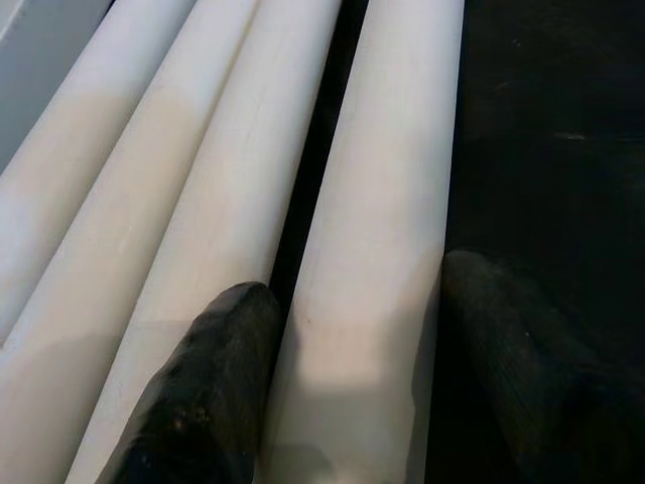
Give the depth of pixel [282, 33] relative to the camera. Give it in m. Digits only.
0.14
Need depth of pixel [77, 258] from the camera. Give it in m. Digits only.
0.11
Pixel [47, 121] and pixel [8, 288]: which one is nearer to the camera?
pixel [8, 288]
Which has the larger depth value, pixel [289, 379] or pixel [535, 375]?
pixel [289, 379]
